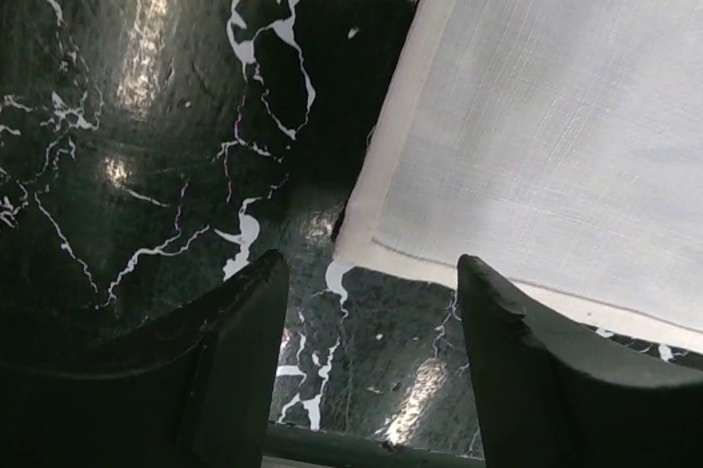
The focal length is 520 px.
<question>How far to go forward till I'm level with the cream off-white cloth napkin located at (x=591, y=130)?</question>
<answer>0.041 metres</answer>
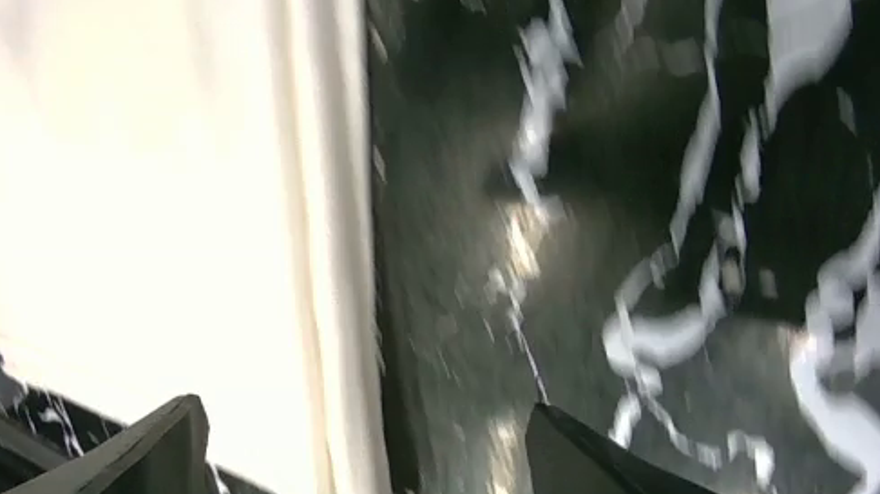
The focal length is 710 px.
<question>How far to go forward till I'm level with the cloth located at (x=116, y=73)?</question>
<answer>0.120 metres</answer>
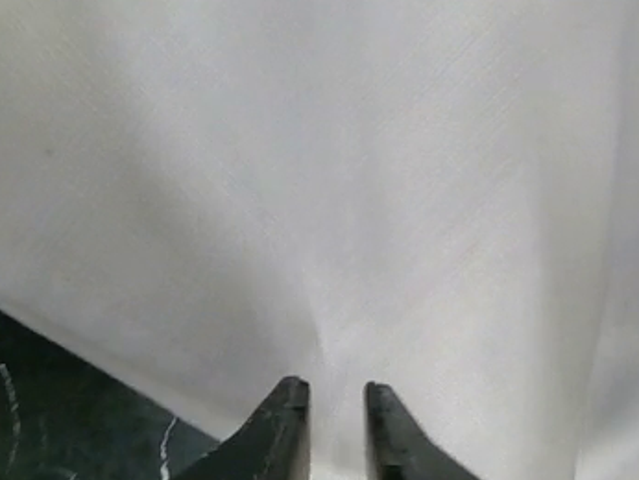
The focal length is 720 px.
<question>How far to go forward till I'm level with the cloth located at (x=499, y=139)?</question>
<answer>0.059 metres</answer>
